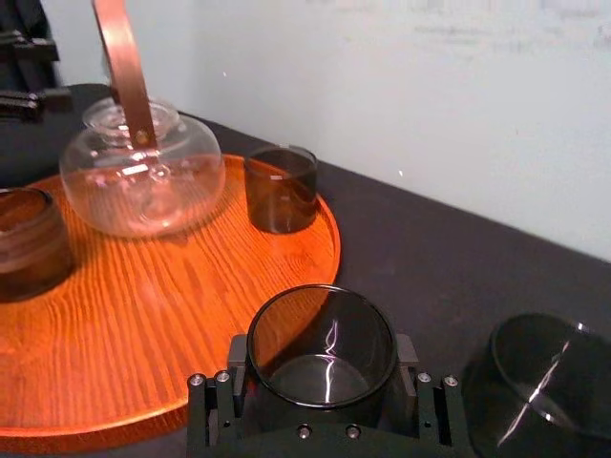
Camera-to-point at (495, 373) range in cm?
Maybe 17.2 cm.
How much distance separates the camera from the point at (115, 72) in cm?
Approximately 25.7 cm.
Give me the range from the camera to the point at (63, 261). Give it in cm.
Its depth is about 28.6 cm.
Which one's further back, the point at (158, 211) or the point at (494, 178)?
That would be the point at (494, 178).
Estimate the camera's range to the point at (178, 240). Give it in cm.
The camera is 33.7 cm from the point at (178, 240).
